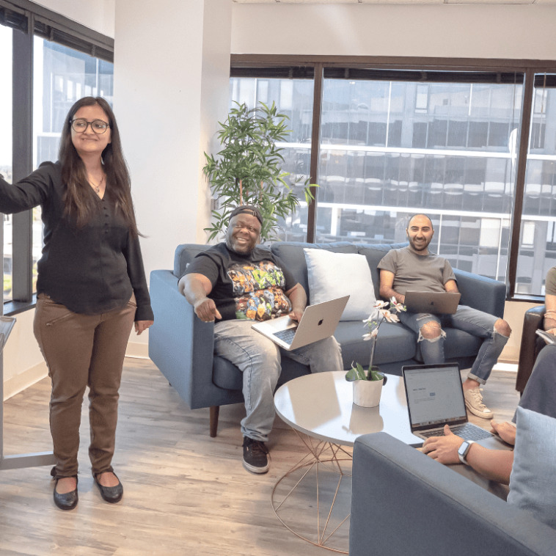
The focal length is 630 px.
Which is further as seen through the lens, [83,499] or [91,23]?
[91,23]

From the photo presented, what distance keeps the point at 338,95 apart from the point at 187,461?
10.5 ft

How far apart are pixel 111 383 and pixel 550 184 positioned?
12.4 ft

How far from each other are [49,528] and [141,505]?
355mm

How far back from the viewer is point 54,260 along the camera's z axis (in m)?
2.27

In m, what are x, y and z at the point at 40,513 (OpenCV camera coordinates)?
(-0.90, 0.89, 2.39)

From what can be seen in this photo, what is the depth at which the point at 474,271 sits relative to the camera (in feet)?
16.6

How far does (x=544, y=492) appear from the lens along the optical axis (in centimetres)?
130

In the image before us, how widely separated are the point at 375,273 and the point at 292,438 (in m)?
1.33

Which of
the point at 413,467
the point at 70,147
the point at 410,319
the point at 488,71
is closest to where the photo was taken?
the point at 413,467

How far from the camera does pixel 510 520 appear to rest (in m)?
1.23

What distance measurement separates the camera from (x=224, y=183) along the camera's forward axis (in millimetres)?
4258

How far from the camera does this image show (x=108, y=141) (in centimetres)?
236

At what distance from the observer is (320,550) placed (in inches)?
89.1

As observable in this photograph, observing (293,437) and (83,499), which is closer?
(83,499)

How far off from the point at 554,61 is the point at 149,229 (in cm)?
316

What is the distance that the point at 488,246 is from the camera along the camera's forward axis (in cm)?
499

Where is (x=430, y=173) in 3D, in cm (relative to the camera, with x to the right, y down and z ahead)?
(120, -82, 496)

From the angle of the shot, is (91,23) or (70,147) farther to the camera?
(91,23)

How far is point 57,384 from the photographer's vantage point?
2379 millimetres

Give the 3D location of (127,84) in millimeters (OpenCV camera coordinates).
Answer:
(-996, -1277, 4164)

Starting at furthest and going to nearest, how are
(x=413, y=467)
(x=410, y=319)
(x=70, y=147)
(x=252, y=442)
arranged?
1. (x=410, y=319)
2. (x=252, y=442)
3. (x=70, y=147)
4. (x=413, y=467)

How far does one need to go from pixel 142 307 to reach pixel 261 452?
887 mm
